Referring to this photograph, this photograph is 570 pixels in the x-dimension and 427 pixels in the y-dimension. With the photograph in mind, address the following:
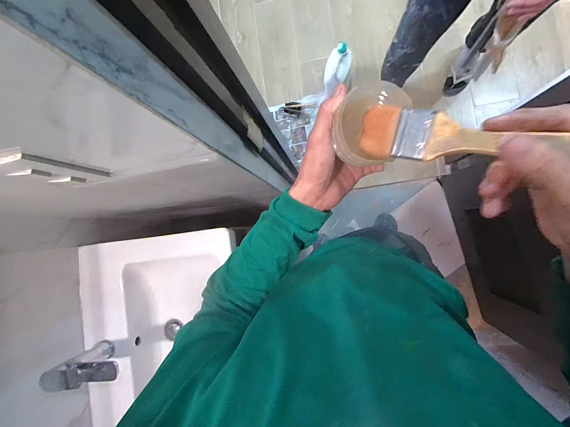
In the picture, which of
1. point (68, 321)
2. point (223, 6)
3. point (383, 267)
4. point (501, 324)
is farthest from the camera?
point (223, 6)

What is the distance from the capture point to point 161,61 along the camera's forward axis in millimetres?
260

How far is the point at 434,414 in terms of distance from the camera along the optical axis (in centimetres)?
21.5

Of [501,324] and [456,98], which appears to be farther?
[456,98]

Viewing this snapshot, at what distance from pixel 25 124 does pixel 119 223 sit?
0.381 meters

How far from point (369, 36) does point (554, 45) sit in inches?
35.23

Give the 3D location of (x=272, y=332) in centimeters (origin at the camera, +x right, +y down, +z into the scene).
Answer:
(-1.4, 13.4, 31.5)

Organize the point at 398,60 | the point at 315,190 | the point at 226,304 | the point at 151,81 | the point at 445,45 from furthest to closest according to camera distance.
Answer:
the point at 445,45 > the point at 398,60 > the point at 226,304 > the point at 315,190 > the point at 151,81

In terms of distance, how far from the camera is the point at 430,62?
4.674 feet

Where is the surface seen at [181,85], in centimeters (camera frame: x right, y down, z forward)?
(-10.8, -13.5, 29.4)

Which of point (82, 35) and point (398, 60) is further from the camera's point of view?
point (398, 60)

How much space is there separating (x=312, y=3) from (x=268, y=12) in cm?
27.3

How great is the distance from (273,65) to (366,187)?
3.002ft

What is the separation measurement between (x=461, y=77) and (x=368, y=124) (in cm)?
149.5

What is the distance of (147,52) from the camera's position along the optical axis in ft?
0.791

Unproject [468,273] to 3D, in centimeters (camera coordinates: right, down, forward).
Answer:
(90.5, 29.6, 138.0)

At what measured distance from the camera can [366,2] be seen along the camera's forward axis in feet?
5.110

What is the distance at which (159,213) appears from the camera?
103.2 cm

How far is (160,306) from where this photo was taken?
0.822m

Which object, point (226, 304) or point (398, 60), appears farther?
point (398, 60)

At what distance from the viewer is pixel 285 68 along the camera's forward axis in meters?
1.652

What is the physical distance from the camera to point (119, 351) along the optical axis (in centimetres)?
72.8

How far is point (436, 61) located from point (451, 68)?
9.1 centimetres
